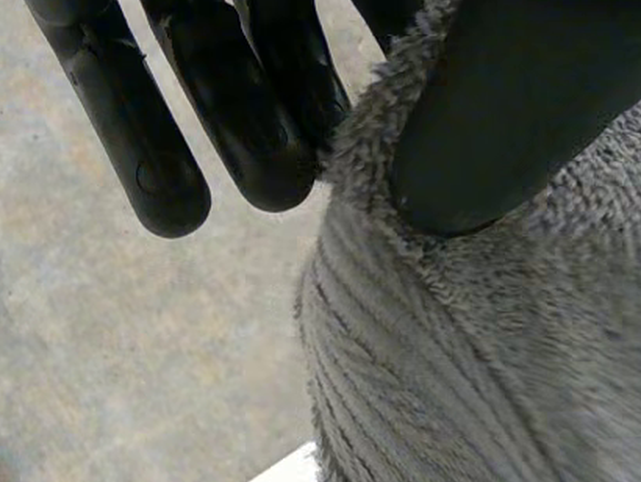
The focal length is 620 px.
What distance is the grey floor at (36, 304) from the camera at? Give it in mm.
Depth: 713 mm.
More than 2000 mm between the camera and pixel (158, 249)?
No.
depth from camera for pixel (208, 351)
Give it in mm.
Roughly 760 mm.
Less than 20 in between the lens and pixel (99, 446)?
No.
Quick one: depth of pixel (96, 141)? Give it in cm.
Close to 70.9 cm.
